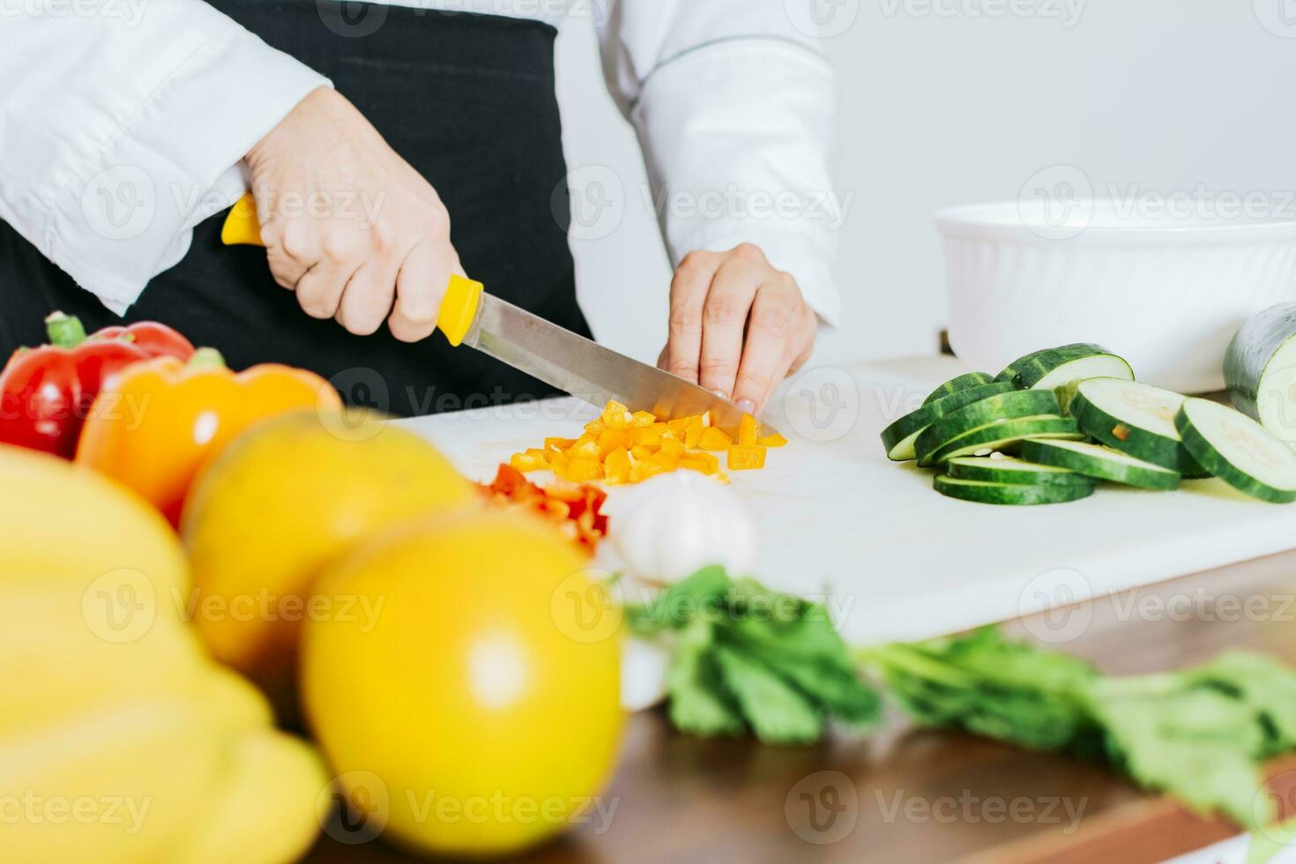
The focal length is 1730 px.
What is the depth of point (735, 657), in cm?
54.9
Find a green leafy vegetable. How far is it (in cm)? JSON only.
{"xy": [753, 661], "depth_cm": 55.0}
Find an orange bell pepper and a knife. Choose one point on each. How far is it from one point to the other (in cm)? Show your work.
Orange bell pepper: at (185, 419), depth ≈ 60.5 cm
Knife: at (540, 345), depth ≈ 91.3 cm
Offset in the image plane ≈ 11.2 cm
Depth offset = 91.3 − 60.5 = 30.8 cm
Total distance = √(offset in the image plane² + depth offset²) = √(11.2² + 30.8²) = 32.8 cm
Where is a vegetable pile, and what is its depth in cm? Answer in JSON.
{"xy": [647, 449], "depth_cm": 84.9}
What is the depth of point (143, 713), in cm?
47.9
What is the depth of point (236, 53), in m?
0.851
